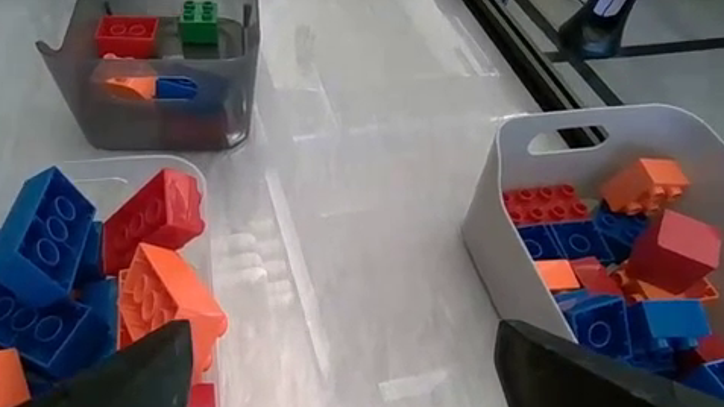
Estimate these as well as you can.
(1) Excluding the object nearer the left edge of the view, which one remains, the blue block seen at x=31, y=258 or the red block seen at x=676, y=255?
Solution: The red block
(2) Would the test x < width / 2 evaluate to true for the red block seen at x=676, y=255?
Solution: No
